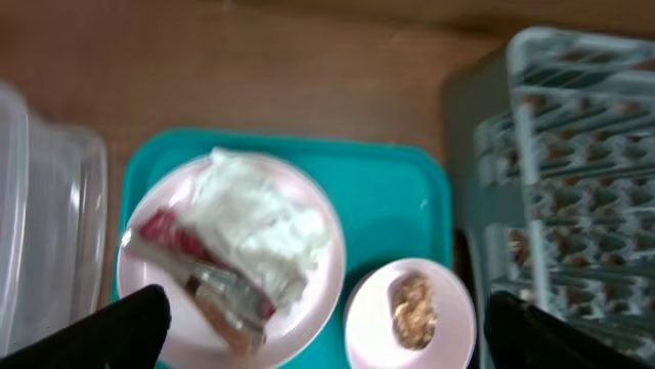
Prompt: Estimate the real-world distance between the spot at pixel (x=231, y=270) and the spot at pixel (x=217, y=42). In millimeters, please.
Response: 222 millimeters.

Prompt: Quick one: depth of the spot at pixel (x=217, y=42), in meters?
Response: 0.329 meters.

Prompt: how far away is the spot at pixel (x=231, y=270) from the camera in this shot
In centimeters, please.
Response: 26.0 centimeters.

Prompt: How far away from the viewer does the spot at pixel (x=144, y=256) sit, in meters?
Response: 0.263 meters.

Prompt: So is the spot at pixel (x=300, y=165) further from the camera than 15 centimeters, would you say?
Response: Yes.

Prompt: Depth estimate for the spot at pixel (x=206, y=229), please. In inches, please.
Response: 10.8 inches.

